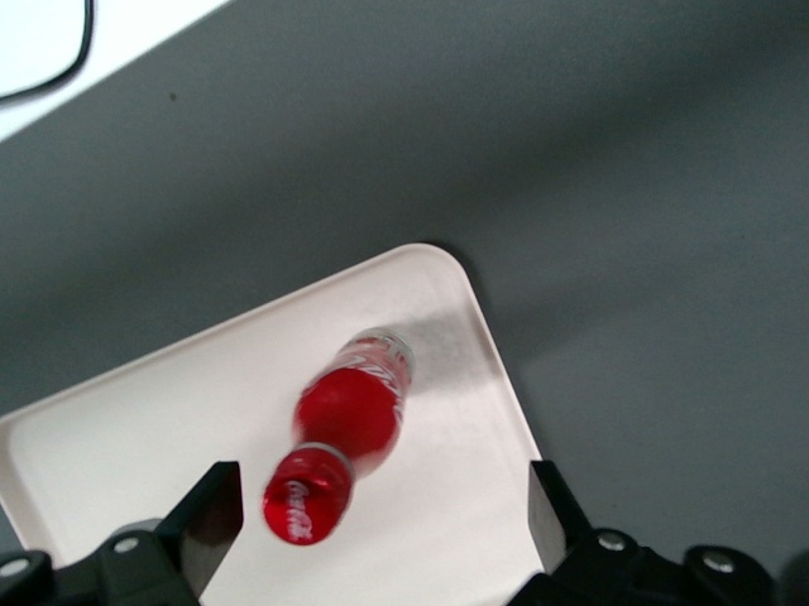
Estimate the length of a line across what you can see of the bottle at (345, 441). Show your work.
Physical size ≈ 4.5 cm
Edge pixels: (296, 405), (378, 465)
Size in pixels = √((378 - 296)² + (465 - 405)²) = 102 px
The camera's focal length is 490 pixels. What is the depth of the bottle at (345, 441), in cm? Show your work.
Depth = focal length · physical size / size in pixels = 490 · 4.5 / 102 = 21.6 cm
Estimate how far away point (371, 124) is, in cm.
31.5
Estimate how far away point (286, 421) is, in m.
0.34
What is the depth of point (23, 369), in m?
0.35
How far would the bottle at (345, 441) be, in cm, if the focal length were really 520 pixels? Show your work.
Depth = focal length · physical size / size in pixels = 520 · 4.5 / 102 = 22.9 cm
